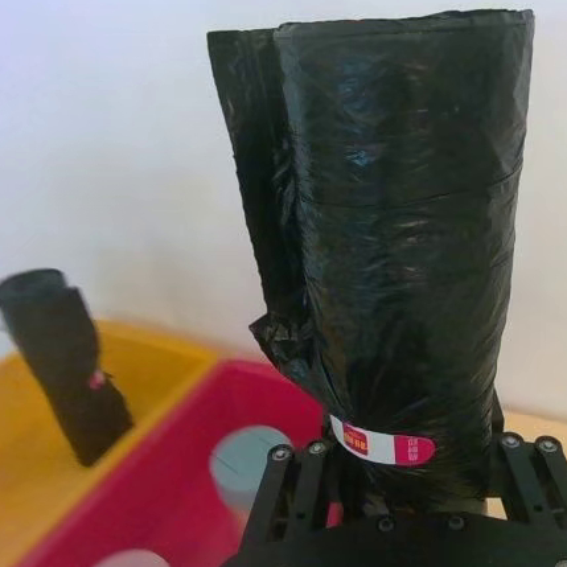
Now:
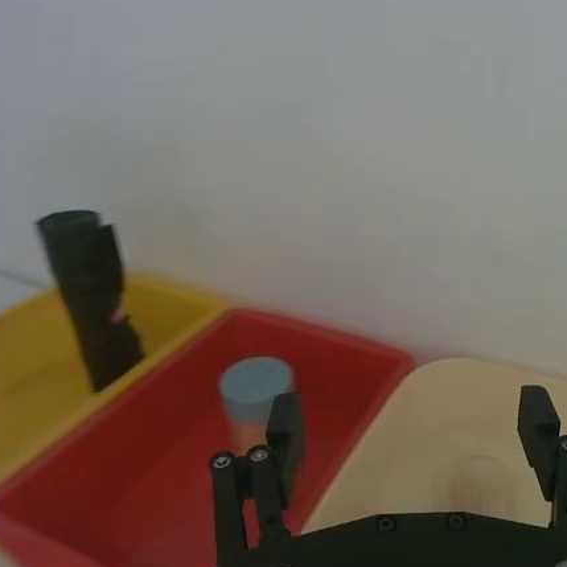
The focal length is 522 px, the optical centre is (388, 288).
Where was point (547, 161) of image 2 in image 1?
out of view
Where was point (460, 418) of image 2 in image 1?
hidden
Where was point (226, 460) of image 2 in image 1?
on the gripper
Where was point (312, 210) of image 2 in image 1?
hidden
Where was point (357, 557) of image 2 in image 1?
on the gripper
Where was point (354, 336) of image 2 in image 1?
hidden
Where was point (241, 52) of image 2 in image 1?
hidden
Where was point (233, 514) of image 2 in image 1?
on the gripper
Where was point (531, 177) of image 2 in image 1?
out of view
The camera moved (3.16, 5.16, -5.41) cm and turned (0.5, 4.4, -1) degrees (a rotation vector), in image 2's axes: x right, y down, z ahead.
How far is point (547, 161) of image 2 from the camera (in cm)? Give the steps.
In image 1: out of view, so can't triangulate
Estimated depth ≈ 33.1 cm
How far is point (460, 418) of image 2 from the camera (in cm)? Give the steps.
In image 1: hidden, so can't triangulate
Estimated depth ≈ 42.0 cm
